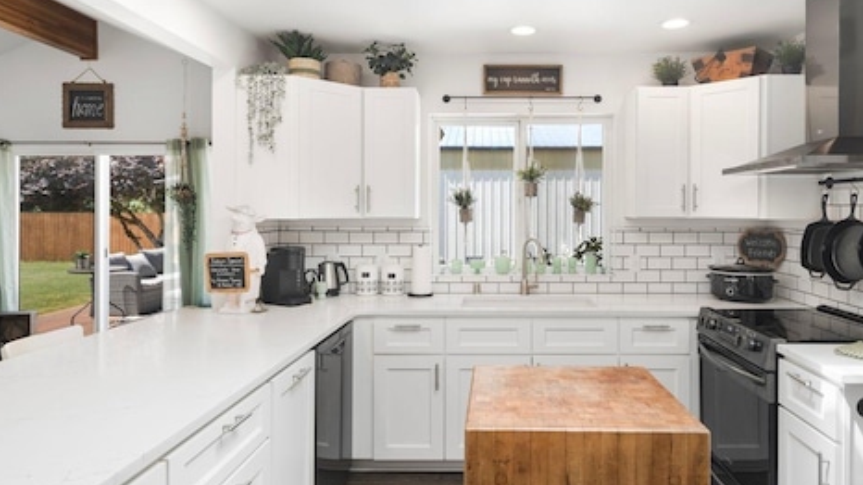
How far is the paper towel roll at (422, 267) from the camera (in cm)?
476.2
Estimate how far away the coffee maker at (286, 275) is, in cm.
440.6
